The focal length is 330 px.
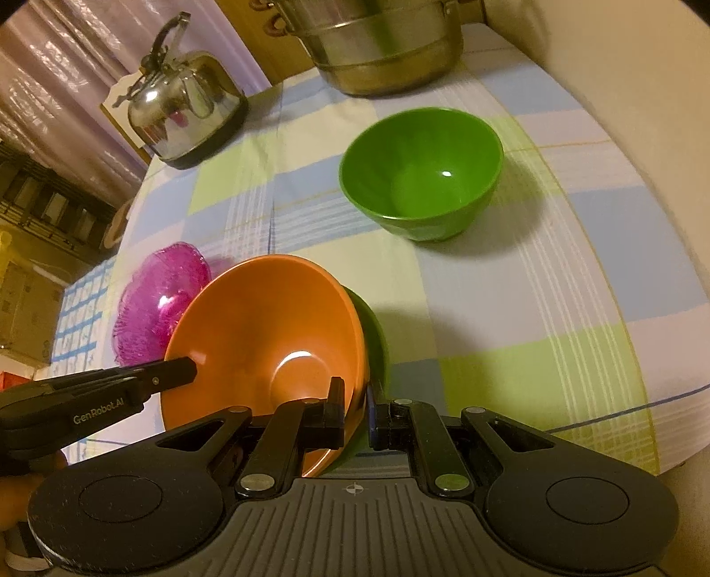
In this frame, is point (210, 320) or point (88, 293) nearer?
point (210, 320)

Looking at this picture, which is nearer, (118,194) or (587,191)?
(587,191)

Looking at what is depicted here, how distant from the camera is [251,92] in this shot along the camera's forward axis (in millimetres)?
620

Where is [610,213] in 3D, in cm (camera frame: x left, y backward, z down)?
(-26.3, -25.2, -9.3)

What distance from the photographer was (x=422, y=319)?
28.5 cm

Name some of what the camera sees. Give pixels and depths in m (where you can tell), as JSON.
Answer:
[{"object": "green dish", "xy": [375, 337]}, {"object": "kettle", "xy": [181, 115], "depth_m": 0.466}]

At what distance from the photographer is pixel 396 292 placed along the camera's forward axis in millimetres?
305

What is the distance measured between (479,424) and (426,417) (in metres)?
0.015

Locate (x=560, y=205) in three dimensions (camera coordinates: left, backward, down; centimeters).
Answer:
(-21.0, -27.6, -10.0)

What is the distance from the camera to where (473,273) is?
28.4cm

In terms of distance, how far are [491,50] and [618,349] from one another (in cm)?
53.0

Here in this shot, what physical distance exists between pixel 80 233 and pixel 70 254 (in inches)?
8.02

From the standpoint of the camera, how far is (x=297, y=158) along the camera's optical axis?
448mm

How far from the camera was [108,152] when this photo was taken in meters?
1.398

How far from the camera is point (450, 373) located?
0.257 metres

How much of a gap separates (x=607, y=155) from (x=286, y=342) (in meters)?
0.403

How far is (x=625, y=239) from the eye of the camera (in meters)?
0.237
